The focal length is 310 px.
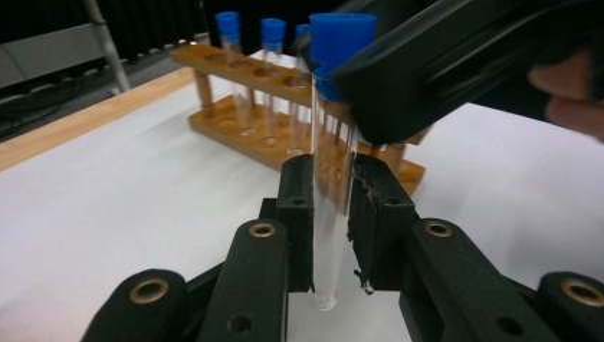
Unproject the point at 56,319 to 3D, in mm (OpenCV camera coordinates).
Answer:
(-150, 91, 189)

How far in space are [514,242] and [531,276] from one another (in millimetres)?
29

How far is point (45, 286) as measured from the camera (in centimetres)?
20.5

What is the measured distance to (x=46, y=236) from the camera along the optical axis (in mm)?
236

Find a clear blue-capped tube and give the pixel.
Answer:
[328,177]

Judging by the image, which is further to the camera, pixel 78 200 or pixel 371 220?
pixel 78 200

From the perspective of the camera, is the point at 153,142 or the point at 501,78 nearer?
the point at 501,78

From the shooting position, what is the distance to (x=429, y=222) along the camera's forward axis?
74 mm

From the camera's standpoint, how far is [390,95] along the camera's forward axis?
0.07m

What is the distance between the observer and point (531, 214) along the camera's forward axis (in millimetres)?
253

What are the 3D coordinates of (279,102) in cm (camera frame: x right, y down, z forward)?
(-2.8, -8.4, 38.4)

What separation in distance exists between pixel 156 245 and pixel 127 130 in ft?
0.58

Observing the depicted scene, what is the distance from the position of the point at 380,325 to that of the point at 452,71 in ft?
0.54

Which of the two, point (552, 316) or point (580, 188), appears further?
point (580, 188)

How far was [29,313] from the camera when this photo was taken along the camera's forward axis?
19.2 cm

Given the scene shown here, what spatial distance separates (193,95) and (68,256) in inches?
9.68

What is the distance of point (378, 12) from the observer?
100 mm

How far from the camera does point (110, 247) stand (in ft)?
0.75
